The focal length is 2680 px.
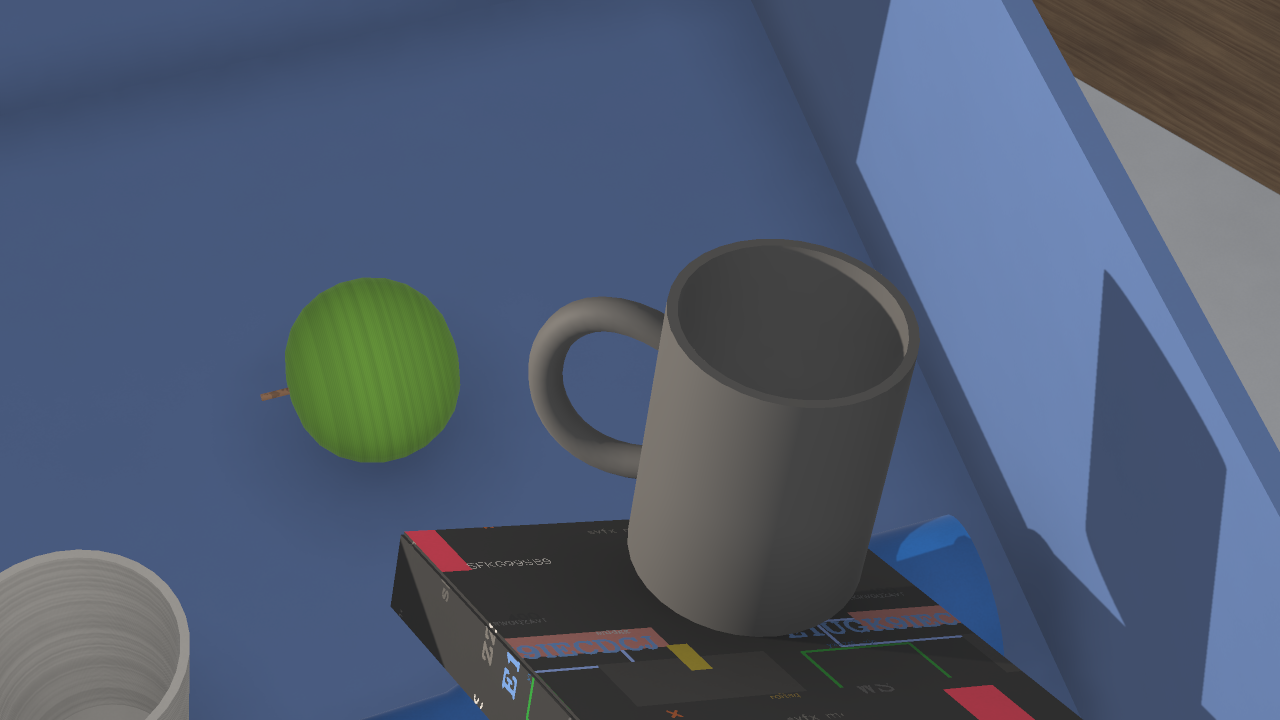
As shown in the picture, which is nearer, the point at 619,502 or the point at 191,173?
the point at 619,502

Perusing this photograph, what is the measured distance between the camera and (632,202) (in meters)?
1.045

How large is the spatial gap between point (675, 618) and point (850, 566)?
0.052 metres

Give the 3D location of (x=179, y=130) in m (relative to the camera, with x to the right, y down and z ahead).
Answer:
(-0.184, -0.092, 1.071)

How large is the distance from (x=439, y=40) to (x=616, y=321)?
1.271ft

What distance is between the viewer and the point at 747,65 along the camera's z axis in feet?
3.571

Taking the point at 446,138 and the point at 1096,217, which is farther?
the point at 446,138

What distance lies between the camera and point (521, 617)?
29.43 inches

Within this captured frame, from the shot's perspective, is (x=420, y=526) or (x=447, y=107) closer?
(x=420, y=526)

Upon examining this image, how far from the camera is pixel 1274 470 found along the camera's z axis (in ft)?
2.306

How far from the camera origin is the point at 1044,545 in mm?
898

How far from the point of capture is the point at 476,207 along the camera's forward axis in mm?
1045

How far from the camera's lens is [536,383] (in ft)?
2.498

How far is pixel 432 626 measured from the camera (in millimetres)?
772

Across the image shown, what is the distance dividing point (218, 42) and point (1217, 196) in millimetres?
402

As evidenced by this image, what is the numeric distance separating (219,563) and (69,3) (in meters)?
0.242

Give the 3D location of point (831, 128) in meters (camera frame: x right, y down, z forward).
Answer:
(0.074, -0.089, 1.035)

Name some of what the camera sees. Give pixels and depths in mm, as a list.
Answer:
- mug (737,457): 717 mm
